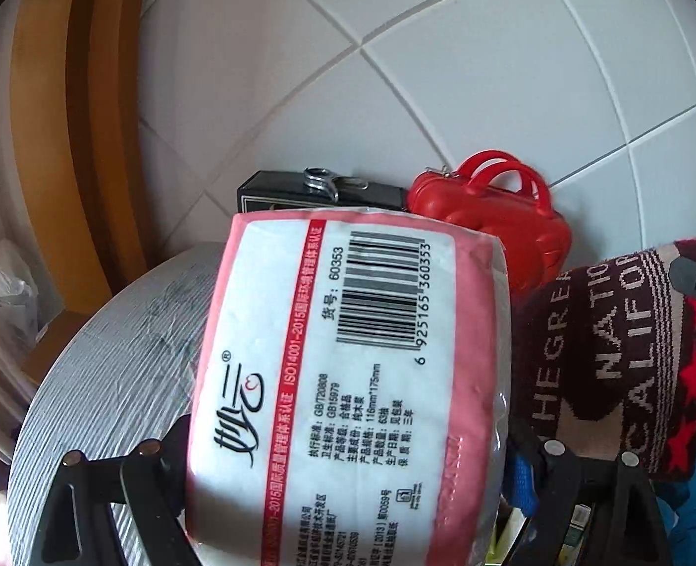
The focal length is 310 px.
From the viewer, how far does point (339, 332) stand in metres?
0.076

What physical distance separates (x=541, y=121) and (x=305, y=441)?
63.9 centimetres

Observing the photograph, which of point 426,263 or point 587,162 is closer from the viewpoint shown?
point 426,263

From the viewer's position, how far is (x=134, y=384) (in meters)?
0.358

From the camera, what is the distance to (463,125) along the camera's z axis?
480 millimetres

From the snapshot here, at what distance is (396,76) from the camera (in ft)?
1.461

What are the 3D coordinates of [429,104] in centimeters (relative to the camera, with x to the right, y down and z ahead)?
(14.5, -32.2, 46.9)

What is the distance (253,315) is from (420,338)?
4.4cm

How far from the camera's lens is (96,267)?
580 millimetres

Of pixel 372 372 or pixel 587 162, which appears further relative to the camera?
pixel 587 162

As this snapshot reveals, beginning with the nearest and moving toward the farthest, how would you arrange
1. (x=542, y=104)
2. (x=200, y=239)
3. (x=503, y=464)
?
(x=503, y=464) → (x=542, y=104) → (x=200, y=239)

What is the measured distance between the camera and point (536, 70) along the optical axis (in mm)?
380

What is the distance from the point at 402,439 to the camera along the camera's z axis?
66 mm

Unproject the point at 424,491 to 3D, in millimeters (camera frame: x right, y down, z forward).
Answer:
(19, 51, 60)

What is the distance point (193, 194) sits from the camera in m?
0.621

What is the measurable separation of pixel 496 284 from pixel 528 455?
5.1 centimetres

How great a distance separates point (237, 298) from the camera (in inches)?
3.16

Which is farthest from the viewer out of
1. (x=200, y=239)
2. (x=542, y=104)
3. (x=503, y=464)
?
(x=200, y=239)

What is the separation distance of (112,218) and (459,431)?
29.24 inches

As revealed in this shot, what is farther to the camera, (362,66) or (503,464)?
(362,66)

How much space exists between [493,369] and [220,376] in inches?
2.85

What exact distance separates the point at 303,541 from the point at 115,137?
0.694m

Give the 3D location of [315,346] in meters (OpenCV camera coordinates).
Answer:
(-0.008, 0.016, 0.075)
